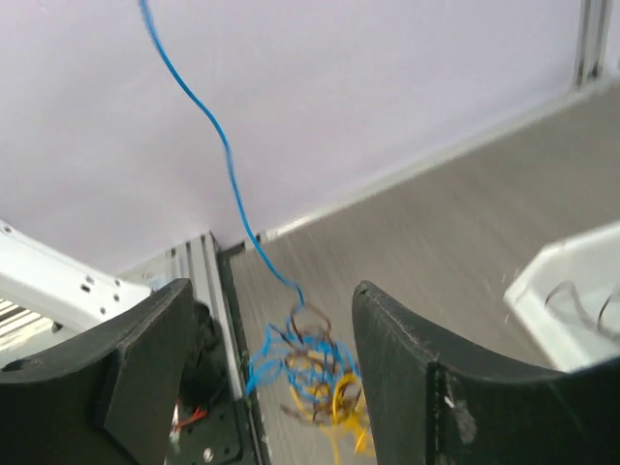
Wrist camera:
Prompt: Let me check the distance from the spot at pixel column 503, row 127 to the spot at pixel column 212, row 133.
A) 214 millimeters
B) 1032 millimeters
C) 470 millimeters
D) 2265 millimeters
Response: C

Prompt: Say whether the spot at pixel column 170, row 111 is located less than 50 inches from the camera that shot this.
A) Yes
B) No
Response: A

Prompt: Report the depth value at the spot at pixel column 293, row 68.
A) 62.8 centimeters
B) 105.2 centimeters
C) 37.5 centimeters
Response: A

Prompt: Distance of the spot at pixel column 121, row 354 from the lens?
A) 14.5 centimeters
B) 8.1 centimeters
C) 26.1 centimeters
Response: B

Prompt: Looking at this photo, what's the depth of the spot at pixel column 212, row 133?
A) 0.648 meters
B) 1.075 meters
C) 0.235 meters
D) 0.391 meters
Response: A

